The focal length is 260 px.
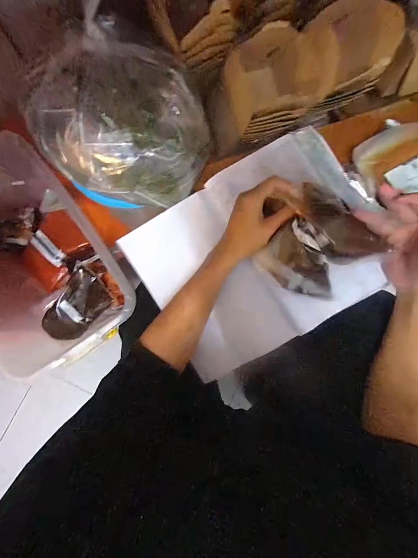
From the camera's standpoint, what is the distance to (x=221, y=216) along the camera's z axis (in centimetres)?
45.2

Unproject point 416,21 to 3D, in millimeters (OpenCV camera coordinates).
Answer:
(366, -454, 451)

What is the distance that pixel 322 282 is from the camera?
0.381 metres

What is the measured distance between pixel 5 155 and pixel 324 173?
0.632m

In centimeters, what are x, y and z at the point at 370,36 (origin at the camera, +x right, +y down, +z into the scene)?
(22.0, -32.9, 34.8)

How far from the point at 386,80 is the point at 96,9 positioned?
55.8cm

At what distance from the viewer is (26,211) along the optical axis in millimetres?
627

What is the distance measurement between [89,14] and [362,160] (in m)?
0.458

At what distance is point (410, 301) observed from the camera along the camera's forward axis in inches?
13.74

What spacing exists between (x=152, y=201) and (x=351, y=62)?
358 mm

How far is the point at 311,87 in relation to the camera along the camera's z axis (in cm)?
39.4

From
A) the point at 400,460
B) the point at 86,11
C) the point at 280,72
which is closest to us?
the point at 400,460

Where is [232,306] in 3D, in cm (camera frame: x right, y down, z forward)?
(4.0, 4.5, 42.6)

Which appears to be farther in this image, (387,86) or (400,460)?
(387,86)

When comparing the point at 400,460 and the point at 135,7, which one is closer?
the point at 400,460

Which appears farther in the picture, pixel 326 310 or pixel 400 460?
pixel 326 310

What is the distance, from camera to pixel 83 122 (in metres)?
0.344

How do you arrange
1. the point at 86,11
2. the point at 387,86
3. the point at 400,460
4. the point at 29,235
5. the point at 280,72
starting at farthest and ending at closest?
the point at 29,235 → the point at 387,86 → the point at 280,72 → the point at 86,11 → the point at 400,460

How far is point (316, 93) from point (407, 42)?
272mm

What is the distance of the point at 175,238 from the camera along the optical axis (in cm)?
46.0

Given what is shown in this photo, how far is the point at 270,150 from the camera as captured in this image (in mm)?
436

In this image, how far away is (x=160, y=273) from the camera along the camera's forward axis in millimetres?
463

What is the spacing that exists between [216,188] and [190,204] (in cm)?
5.3
